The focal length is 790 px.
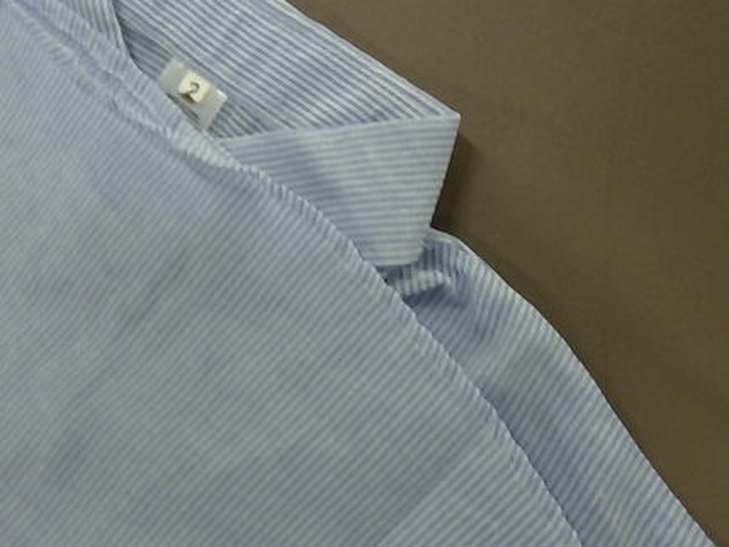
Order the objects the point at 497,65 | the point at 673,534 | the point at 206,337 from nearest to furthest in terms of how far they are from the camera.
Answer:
1. the point at 673,534
2. the point at 497,65
3. the point at 206,337

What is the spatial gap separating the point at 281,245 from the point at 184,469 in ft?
0.265

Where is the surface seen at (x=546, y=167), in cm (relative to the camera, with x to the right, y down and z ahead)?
(5.5, -3.2, 23.7)

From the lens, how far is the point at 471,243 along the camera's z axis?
242 millimetres

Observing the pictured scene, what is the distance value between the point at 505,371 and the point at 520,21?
0.353 feet

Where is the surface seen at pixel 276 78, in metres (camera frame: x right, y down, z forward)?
(-0.028, -0.062, 0.251)

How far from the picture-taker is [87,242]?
271 millimetres

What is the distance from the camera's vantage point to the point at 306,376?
0.253m

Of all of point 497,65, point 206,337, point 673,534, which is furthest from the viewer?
point 206,337

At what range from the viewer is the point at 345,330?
0.816 ft

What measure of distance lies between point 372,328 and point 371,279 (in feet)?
0.051

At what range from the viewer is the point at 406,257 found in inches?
9.47

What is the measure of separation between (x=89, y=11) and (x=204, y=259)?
0.096 m

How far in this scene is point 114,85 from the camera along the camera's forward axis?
0.873ft

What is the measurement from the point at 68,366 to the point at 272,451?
7.9 cm

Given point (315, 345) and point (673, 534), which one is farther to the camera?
point (315, 345)

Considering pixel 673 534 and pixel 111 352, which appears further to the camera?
pixel 111 352

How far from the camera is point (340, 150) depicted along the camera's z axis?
0.242 m

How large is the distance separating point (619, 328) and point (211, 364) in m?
0.130

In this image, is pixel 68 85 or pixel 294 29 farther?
pixel 68 85

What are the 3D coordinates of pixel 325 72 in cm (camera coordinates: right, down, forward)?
(-1.2, -6.3, 24.5)

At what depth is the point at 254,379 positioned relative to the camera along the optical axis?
25.8 cm

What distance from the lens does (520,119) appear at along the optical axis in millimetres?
239
